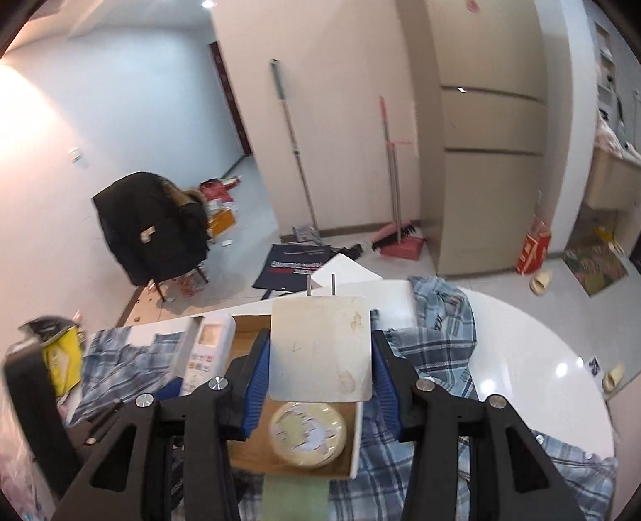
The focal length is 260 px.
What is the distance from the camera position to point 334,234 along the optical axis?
1715 mm

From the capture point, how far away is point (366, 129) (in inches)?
49.09

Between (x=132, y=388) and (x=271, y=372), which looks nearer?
(x=271, y=372)

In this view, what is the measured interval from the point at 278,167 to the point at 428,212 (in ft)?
2.974

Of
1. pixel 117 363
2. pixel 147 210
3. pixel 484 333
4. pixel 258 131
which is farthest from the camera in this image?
pixel 258 131

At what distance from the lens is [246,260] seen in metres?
1.772

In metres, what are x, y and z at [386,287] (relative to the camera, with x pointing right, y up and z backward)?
(0.101, -0.040, -0.380)

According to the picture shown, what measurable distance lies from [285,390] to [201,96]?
3856mm

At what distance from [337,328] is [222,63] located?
14.856 feet

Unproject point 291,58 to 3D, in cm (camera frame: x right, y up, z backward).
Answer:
(-14.5, 105.6, -101.5)

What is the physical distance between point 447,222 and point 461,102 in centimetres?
54.3

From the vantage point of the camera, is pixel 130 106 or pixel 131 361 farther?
pixel 130 106

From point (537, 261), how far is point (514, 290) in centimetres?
25.9

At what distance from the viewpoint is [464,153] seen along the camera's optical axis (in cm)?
82.4

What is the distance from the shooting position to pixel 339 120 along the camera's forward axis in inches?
48.46

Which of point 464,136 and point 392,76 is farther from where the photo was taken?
point 392,76

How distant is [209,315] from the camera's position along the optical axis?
0.704 feet

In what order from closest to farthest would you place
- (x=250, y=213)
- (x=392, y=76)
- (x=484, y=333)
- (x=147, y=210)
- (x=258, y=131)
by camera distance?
(x=484, y=333) < (x=392, y=76) < (x=147, y=210) < (x=258, y=131) < (x=250, y=213)

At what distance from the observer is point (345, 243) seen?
1.636 meters

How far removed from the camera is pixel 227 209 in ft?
7.035

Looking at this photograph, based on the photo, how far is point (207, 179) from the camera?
294.2 centimetres

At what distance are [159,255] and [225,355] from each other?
1326 mm

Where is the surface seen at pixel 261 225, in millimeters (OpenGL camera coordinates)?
(-501, 297, -2108)
